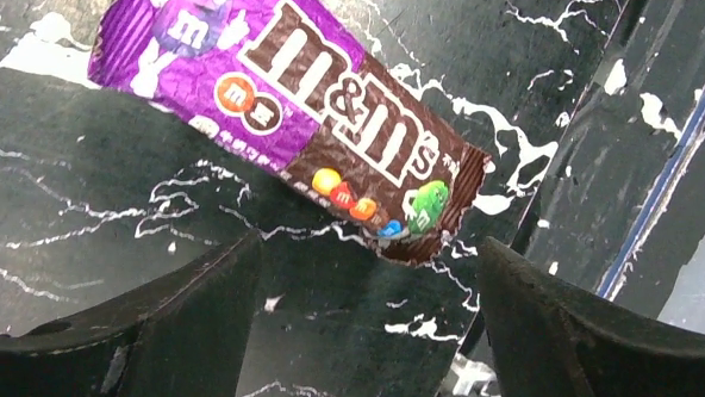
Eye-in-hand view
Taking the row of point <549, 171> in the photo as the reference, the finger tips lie below it.
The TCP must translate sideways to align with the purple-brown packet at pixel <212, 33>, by 0.041m left.
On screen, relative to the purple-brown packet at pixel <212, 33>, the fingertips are lower.
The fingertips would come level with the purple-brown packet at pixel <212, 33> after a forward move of 0.028m.
